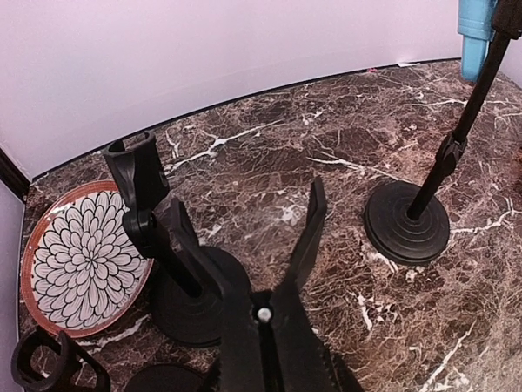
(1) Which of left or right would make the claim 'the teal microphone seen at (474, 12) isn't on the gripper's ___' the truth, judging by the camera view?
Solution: left
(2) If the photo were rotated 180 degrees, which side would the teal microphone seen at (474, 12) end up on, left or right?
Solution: left
